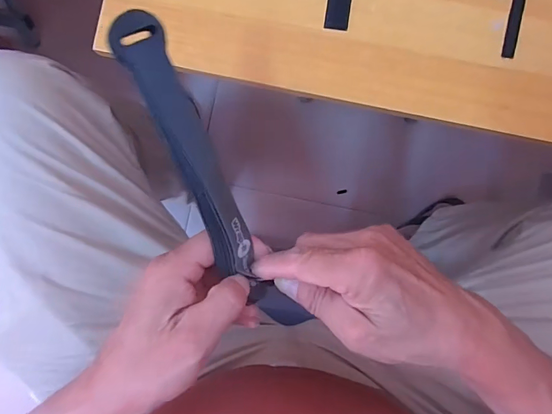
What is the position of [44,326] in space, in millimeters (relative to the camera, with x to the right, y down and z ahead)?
(-186, 94, 325)

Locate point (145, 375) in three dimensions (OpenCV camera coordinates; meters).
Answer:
(-0.076, 0.098, 0.239)

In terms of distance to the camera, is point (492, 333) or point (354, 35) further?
point (354, 35)

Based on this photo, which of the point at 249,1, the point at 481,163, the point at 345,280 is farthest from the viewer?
the point at 481,163

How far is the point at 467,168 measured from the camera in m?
0.762

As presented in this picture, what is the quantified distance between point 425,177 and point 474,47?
0.508 m

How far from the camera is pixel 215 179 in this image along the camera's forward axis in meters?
0.244

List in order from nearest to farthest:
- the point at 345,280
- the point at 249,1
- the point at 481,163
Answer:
the point at 345,280, the point at 249,1, the point at 481,163

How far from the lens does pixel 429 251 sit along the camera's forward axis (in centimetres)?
61.5

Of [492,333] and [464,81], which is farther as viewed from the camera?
[464,81]

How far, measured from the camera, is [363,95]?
0.314m

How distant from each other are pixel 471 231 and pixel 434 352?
0.349 meters

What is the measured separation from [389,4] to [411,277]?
0.714 feet

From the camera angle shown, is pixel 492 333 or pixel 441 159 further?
pixel 441 159

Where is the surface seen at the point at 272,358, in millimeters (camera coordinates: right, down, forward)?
(-3, 137, 372)

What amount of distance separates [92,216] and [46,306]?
0.254 ft

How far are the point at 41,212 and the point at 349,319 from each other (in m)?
0.251

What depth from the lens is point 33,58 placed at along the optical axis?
0.325 m

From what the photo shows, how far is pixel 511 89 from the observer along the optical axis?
31.3cm

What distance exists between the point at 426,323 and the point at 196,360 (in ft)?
0.450

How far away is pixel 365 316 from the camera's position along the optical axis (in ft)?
0.803

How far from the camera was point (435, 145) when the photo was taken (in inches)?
30.50

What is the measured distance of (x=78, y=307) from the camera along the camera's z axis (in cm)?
33.0
